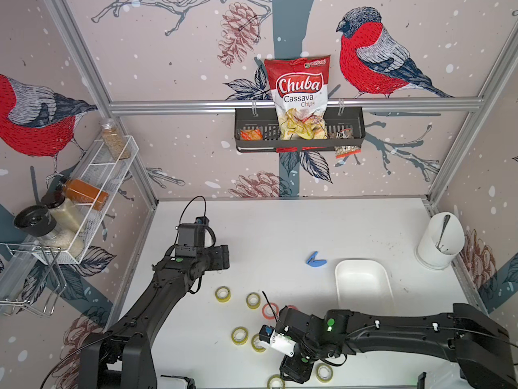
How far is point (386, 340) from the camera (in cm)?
50.1
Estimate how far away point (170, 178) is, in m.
1.196
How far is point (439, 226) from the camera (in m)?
0.968
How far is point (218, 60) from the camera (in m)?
0.868
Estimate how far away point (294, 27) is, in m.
0.814
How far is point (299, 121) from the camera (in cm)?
86.8
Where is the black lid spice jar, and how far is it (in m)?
(36, 220), 0.590 m
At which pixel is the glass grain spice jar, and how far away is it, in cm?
(116, 144), 86.6 cm
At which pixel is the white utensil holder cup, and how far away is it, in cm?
(441, 242), 97.6 cm
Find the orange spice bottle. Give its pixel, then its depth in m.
(83, 192), 0.731 m
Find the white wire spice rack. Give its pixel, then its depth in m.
(94, 187), 0.749 m
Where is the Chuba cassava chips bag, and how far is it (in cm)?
(298, 85), 81.7 cm
